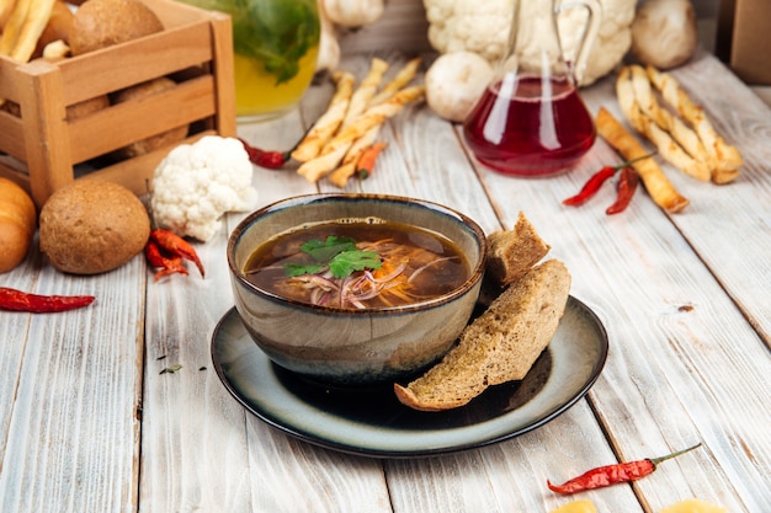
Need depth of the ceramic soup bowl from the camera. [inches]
In camera coordinates, the ceramic soup bowl has a depth of 31.2 inches.

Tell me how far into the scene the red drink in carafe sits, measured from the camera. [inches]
Seen from the camera, the red drink in carafe lies at a depth of 45.7 inches.

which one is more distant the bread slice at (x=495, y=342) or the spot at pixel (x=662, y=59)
Of the bread slice at (x=495, y=342) and the spot at pixel (x=662, y=59), the one with the larger depth is the spot at pixel (x=662, y=59).

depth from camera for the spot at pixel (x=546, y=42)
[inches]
Looking through the camera, the spot at pixel (x=546, y=42) is about 45.2 inches away.

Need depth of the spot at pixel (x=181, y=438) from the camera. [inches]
The spot at pixel (x=181, y=438) is at a depth of 33.0 inches.

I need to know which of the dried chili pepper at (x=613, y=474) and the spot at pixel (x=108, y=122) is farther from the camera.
Comparing how far the dried chili pepper at (x=613, y=474) and the spot at pixel (x=108, y=122) are from the camera, the farther is the spot at pixel (x=108, y=122).

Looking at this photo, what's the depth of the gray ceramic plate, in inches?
Judging by eye, the gray ceramic plate is 32.0 inches from the camera.

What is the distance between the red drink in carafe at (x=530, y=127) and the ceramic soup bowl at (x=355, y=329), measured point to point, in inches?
Measured in 3D, the distance from the red drink in carafe at (x=530, y=127) to the ceramic soup bowl at (x=355, y=329) is 16.2 inches.

